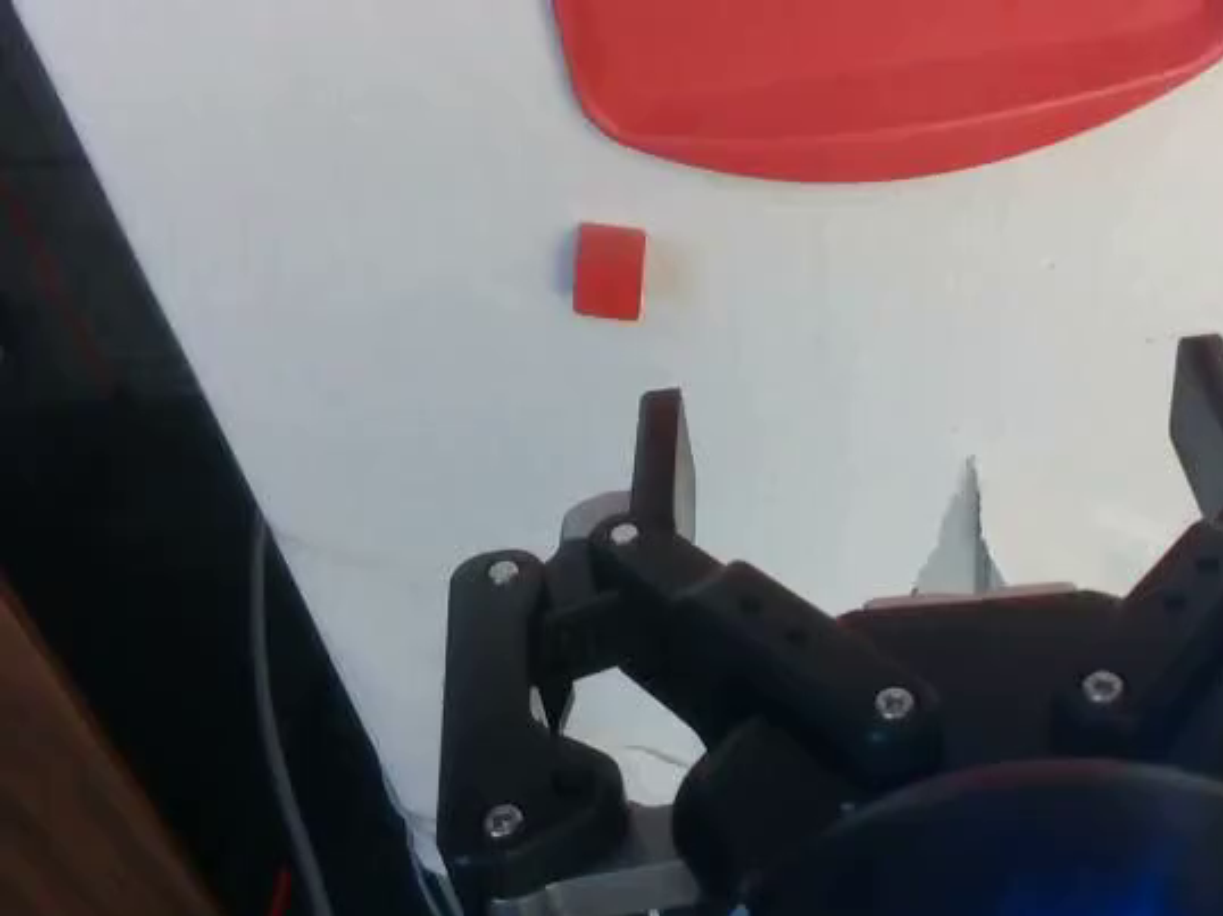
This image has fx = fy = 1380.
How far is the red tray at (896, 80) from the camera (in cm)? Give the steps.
Real span: about 22.9 cm
Edge pixels: (573, 90), (1169, 90)
Span in pixels = 1169 - 573 = 596 px
Depth = focal length * real span / span in pixels = 1380 * 22.9 / 596 = 53.0 cm
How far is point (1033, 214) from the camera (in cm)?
60.0
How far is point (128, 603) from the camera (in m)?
1.88
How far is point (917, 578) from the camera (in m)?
0.77
